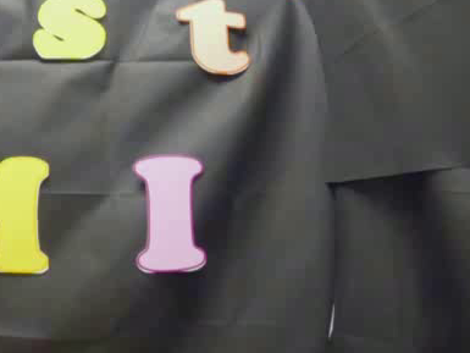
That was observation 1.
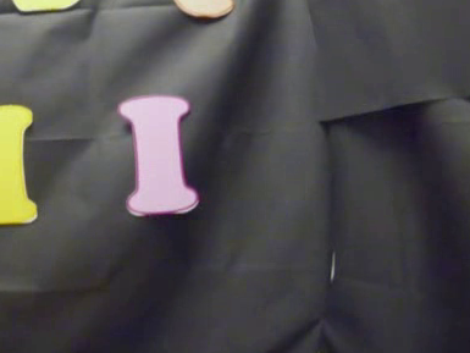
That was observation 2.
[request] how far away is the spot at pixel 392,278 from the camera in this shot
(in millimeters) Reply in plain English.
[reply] It's roughly 756 millimetres from the lens.
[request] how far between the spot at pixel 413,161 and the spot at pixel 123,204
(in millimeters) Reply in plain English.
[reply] Just about 642 millimetres.
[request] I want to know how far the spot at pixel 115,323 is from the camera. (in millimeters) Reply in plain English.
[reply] 844 millimetres from the camera.
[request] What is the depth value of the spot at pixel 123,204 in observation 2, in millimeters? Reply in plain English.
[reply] The camera is 867 millimetres from the spot at pixel 123,204 in observation 2.
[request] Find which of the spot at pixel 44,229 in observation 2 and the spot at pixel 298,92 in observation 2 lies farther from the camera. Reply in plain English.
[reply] The spot at pixel 298,92 in observation 2 is further away.
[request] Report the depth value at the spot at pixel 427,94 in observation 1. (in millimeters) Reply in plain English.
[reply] I'd estimate 748 millimetres.
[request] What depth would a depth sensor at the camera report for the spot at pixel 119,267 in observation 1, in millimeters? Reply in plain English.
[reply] About 860 millimetres.
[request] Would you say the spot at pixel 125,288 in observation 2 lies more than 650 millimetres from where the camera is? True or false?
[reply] true
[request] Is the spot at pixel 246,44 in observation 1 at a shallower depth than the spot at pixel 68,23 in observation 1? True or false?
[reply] false
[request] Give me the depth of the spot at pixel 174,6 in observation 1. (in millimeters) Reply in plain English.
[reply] That's 1055 millimetres.
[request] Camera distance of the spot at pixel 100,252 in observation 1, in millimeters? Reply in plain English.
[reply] Depth: 856 millimetres.
